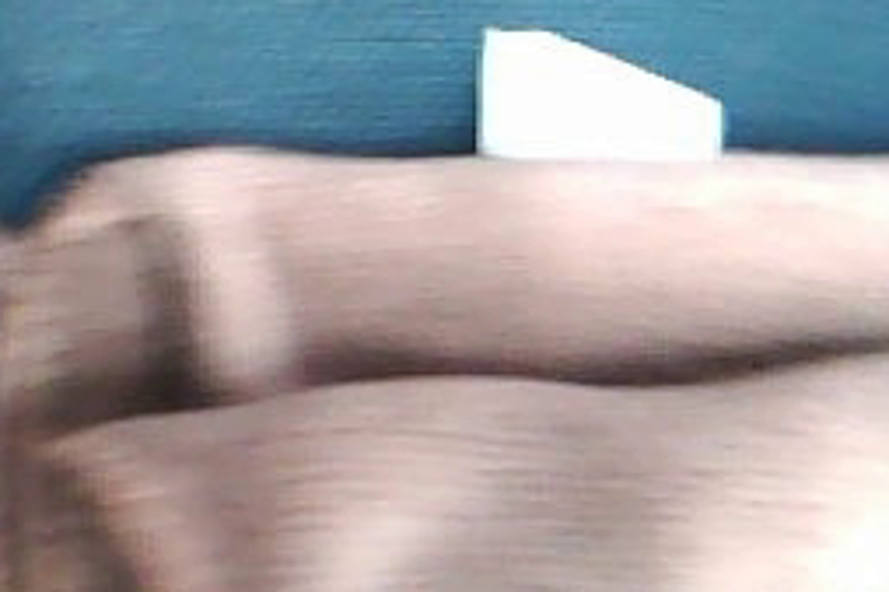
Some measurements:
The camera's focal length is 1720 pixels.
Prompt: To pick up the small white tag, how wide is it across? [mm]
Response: about 12 millimeters

